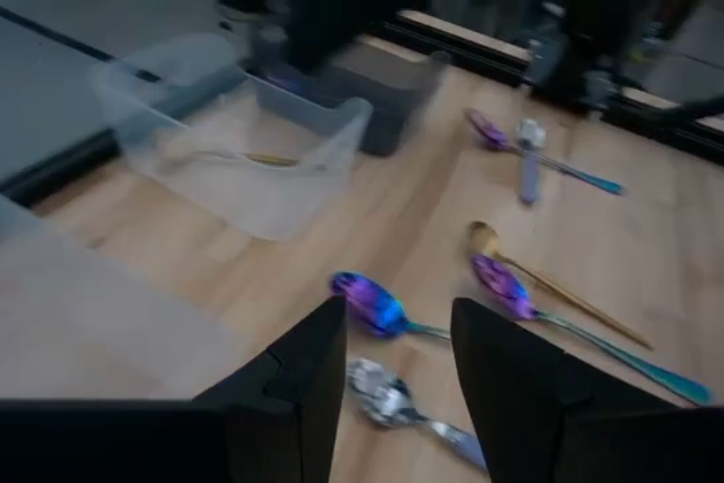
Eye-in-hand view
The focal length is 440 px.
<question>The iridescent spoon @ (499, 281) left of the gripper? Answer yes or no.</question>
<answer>No.</answer>
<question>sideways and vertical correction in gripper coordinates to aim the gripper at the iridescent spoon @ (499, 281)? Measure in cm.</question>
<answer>Right 9.3 cm and down 8.6 cm.</answer>
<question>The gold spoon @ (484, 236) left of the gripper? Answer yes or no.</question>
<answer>No.</answer>
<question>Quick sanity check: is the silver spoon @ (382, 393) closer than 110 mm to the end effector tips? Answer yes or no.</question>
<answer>No.</answer>
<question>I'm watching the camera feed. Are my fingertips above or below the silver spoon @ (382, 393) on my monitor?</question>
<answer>Above.</answer>
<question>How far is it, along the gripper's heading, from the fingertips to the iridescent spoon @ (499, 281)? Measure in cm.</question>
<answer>21.4 cm.</answer>
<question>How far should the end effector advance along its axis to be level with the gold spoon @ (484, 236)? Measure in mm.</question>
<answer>265 mm.</answer>
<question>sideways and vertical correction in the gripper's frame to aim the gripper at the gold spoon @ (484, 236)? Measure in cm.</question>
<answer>Right 9.3 cm and down 6.8 cm.</answer>
